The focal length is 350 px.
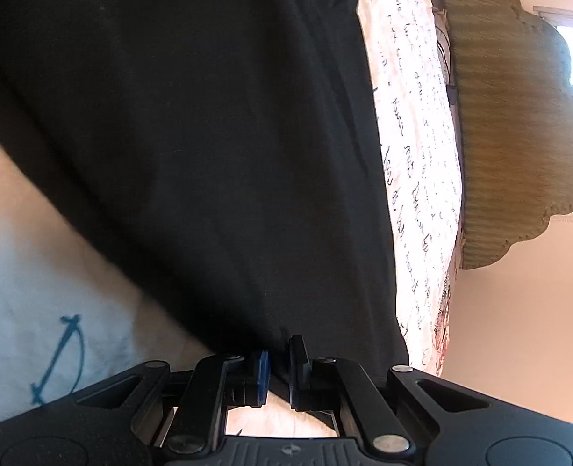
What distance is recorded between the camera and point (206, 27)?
0.107m

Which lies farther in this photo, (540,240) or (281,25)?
(540,240)

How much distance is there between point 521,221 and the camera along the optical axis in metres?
1.720

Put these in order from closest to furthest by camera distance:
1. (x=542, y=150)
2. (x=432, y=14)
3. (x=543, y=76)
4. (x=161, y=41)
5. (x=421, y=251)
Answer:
(x=161, y=41), (x=421, y=251), (x=432, y=14), (x=543, y=76), (x=542, y=150)

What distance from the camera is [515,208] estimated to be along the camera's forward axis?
5.490 feet

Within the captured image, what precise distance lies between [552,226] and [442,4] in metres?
1.384

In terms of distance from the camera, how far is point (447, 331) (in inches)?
54.32

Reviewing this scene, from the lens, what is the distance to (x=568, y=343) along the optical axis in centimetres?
158.2

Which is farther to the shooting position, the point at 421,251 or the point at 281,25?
the point at 421,251

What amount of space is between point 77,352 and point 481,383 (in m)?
2.259

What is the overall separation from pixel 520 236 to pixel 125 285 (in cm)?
226.4

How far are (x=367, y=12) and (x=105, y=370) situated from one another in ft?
0.957

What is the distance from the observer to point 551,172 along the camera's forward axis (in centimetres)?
138.3

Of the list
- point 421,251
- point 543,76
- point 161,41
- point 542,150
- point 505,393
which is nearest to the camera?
point 161,41

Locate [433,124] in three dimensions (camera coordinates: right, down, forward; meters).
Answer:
(0.236, -0.180, 0.515)

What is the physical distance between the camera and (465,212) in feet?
6.172

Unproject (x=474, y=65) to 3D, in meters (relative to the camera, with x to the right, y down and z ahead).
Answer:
(0.790, -0.727, 1.208)

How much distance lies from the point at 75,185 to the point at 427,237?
0.499m

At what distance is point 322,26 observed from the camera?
17.1 cm

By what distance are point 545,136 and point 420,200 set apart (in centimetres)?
140.4

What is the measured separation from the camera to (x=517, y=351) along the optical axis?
173.7cm

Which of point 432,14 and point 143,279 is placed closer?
point 143,279

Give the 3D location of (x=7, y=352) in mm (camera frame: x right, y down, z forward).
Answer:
(-66, 26, 59)
